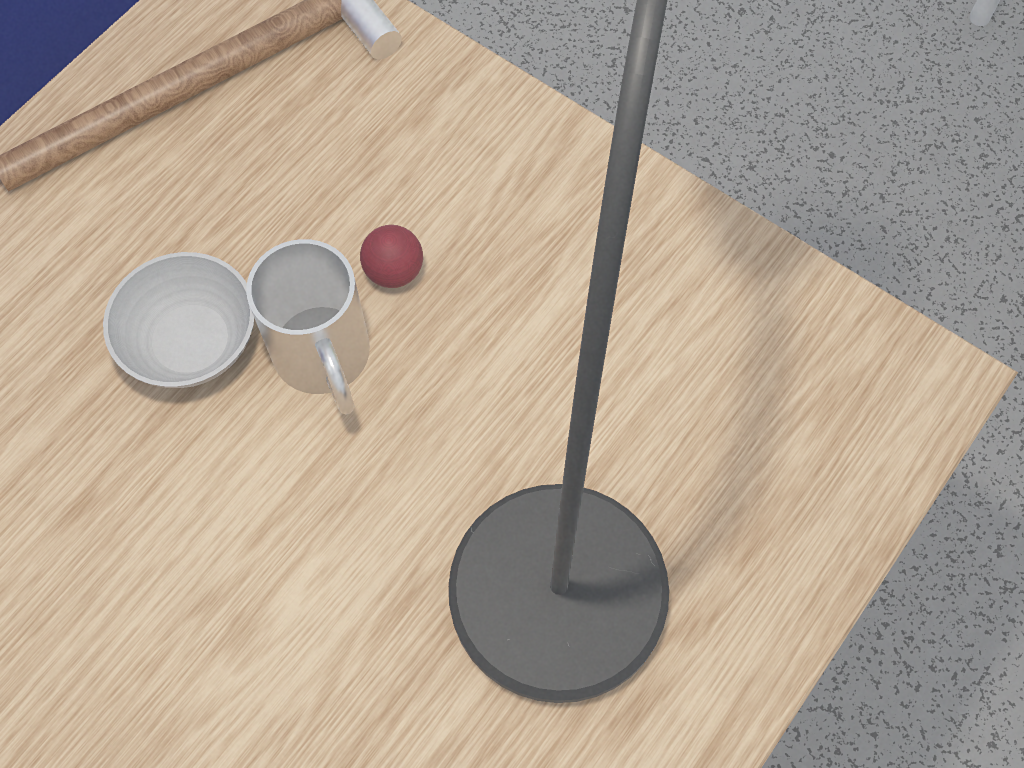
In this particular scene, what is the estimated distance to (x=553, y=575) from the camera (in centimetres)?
73.4

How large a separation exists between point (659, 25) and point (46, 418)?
0.551 metres

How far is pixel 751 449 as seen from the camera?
2.694 feet

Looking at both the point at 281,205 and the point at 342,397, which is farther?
the point at 281,205

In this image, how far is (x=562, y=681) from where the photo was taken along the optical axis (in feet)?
2.436

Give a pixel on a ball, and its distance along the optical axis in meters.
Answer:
[391, 256], 0.834 meters

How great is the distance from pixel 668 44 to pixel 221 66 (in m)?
0.955

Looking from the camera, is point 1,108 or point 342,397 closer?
point 342,397

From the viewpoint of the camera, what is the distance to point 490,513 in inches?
30.90

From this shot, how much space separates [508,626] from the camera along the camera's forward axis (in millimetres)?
756

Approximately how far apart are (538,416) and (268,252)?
0.666 feet

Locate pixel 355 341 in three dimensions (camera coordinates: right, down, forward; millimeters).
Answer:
(-100, -27, 804)

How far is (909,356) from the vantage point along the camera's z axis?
2.784ft

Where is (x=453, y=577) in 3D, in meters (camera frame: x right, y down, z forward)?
(-0.036, 0.118, 0.770)

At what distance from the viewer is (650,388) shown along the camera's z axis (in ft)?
2.752

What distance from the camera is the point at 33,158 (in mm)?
886

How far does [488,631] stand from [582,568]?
0.069 meters

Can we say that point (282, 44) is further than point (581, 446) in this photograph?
Yes
